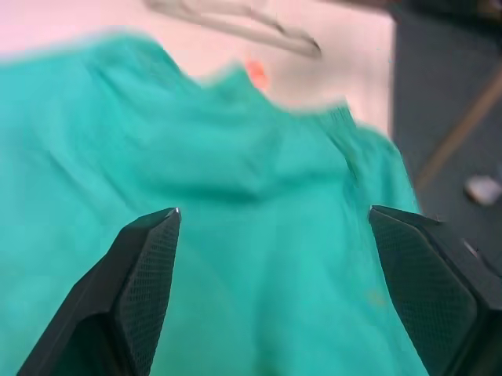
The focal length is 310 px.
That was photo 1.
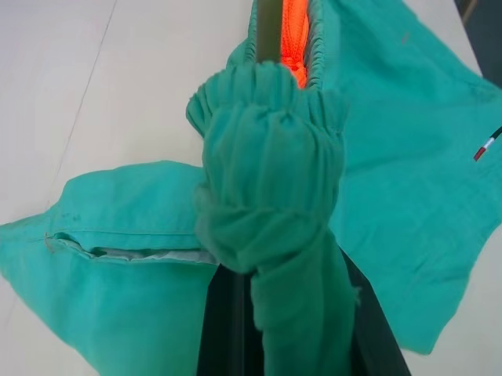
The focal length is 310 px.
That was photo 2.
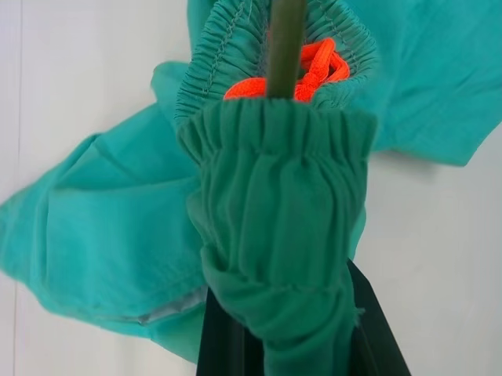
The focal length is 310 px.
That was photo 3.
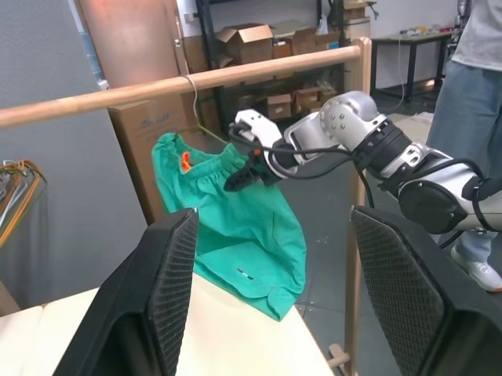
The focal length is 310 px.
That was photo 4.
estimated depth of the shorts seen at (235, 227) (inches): 20.5
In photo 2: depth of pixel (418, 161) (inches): 8.2
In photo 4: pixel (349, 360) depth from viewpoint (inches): 32.3
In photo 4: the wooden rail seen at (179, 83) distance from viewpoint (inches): 15.6
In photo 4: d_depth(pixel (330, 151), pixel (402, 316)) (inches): 12.3
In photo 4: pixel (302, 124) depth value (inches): 15.9
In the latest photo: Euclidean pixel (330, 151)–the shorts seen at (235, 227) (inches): 8.5
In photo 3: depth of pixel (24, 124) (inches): 9.4
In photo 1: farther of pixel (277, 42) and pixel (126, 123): pixel (277, 42)
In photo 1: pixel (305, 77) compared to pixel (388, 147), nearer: pixel (388, 147)
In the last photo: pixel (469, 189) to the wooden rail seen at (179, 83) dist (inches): 14.1
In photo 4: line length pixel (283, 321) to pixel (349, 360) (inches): 20.1
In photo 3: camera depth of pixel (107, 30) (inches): 8.8
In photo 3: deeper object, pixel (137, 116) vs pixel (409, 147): pixel (137, 116)
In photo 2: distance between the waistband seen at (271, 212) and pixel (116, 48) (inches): 12.7
